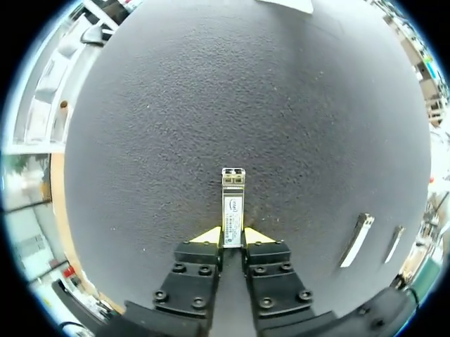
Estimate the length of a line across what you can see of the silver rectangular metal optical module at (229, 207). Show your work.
Actual size ≈ 1.4 cm
Opposite edges: (222, 207), (243, 207)
Apparent size = 243 − 222 = 21 px
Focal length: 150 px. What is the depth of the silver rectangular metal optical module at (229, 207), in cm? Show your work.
Depth = focal length × actual size / apparent size = 150 × 1.4 / 21 = 10.0 cm
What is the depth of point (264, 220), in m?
0.097
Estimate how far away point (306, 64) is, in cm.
9.0
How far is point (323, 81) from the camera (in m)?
0.090
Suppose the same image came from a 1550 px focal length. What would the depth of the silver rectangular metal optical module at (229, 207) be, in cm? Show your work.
Depth = focal length × actual size / apparent size = 1550 × 1.4 / 21 = 103.3 cm
